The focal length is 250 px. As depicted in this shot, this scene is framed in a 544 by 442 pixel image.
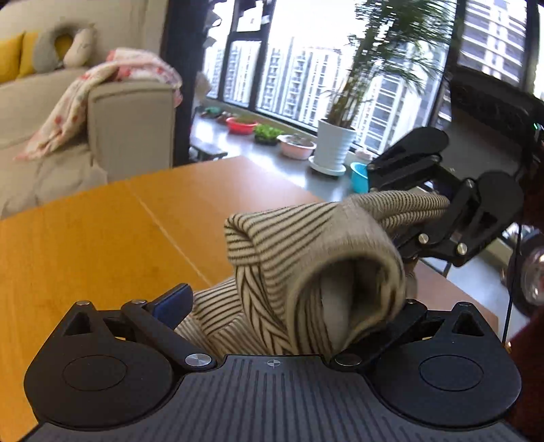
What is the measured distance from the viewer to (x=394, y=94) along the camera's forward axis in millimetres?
1695

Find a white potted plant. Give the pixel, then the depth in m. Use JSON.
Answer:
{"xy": [335, 146], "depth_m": 1.842}

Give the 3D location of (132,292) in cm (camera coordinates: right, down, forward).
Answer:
(-13.2, 6.4, 21.0)

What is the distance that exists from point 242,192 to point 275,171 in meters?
1.56

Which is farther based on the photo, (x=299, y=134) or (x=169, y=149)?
(x=299, y=134)

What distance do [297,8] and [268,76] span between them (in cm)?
89.4

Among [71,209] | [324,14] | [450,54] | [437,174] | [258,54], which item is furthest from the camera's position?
[258,54]

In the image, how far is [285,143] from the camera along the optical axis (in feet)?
7.05

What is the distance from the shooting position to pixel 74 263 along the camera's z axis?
21.4 cm

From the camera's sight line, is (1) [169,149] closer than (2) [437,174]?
No

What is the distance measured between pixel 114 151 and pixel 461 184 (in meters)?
0.72

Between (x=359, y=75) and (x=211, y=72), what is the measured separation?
8.227 ft

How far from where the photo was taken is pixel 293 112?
255.2 centimetres

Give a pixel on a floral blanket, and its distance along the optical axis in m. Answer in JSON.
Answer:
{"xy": [71, 111], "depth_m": 0.532}

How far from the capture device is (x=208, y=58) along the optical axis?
3102 mm

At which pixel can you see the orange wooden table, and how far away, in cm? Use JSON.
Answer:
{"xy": [101, 238], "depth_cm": 25.5}

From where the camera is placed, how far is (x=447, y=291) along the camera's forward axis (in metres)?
0.29

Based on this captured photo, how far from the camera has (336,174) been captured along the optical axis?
1.94 m

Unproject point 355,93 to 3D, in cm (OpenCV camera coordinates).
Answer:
(61.3, -96.3, 161.6)

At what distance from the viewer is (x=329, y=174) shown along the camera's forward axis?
193.8 centimetres
